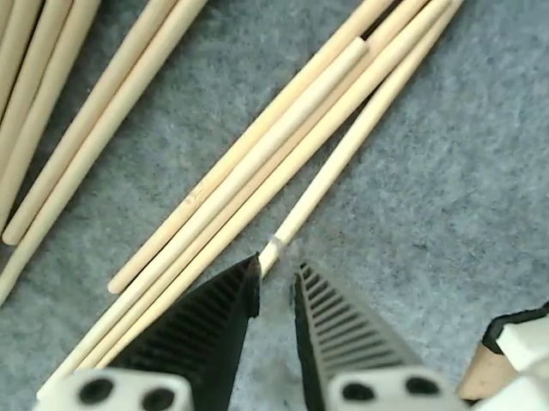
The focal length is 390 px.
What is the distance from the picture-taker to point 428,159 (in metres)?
0.125

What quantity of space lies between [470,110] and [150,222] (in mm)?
111

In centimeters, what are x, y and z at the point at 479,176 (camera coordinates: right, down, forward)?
(6.7, -0.9, 12.6)

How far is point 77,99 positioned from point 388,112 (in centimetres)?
9.6

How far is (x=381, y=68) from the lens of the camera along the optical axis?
0.110 meters

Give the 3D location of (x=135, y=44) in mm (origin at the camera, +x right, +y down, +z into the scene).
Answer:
(-39, -45, 110)

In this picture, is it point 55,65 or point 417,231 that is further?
point 417,231

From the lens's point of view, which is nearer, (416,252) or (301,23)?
(301,23)

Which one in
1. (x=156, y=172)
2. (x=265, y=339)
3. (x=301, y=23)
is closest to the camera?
(x=301, y=23)

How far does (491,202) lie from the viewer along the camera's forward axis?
0.426 feet

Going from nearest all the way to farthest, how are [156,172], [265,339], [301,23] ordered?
[301,23]
[156,172]
[265,339]

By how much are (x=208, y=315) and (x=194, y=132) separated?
5.7 cm

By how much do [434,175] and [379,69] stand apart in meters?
0.040

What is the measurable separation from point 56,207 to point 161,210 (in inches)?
1.38

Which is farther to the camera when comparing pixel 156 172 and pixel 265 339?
pixel 265 339

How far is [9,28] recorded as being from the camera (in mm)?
109

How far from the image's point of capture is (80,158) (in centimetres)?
12.5

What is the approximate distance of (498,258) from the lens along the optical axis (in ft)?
0.452

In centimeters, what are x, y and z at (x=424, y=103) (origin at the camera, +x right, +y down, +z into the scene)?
(4.5, -3.1, 11.7)

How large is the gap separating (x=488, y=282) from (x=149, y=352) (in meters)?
0.119

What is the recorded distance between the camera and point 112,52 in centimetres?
11.5

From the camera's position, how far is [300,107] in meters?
0.115

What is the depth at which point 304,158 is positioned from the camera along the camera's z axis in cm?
12.3
